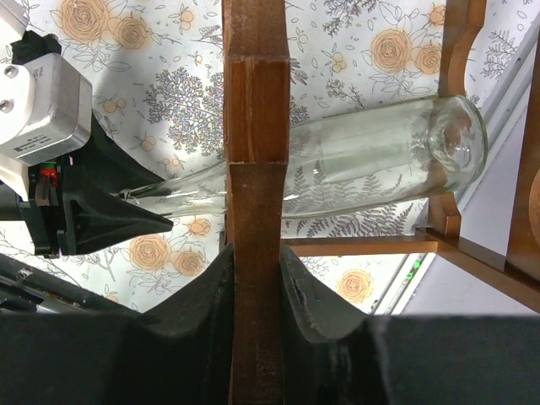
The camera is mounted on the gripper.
Input: What's the depth to pixel [476, 78]?
Output: Approximately 367 mm.
Input: Taking pixel [96, 219] as the closer one, how much farther is pixel [150, 76]?
Output: Around 75 mm, I think.
Input: Estimate the distance from the camera to pixel [44, 295].
Output: Around 360 mm.
Input: So which is further, pixel [293, 318] or pixel [397, 298]?
Output: My answer is pixel [397, 298].
Input: What is the distance between pixel [476, 78] and pixel [44, 295], measured point to point?
Output: Approximately 486 mm.
Input: How far is pixel [96, 219] located from pixel [397, 298]?
Output: Somewhere around 322 mm.
Input: How much distance separates the camera from pixel [267, 232]?
Output: That's 110 mm.
